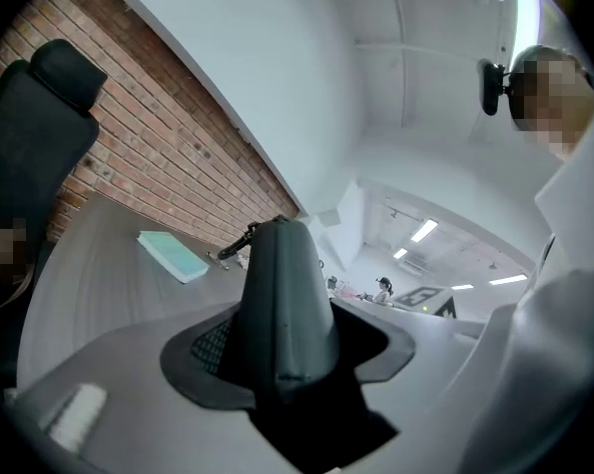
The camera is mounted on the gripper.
Prompt: does the point at (179, 116) exceed 20 centimeters in distance from the camera
Format: JSON
Response: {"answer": true}

Prompt: The point at (182, 160) is how far from the camera (cm)? Format: JSON
Response: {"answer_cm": 58.2}

Prompt: Estimate depth: the point at (314, 107). (Unit: cm) Format: JSON
Response: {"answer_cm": 90.5}

Prompt: Please compare the point at (266, 127) and the point at (331, 286) and say which is nearer to the camera. Format: JSON
Response: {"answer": "point at (266, 127)"}

Prompt: What's the range from the camera to the point at (344, 111) (cm)? Format: JSON
Response: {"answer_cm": 121.9}

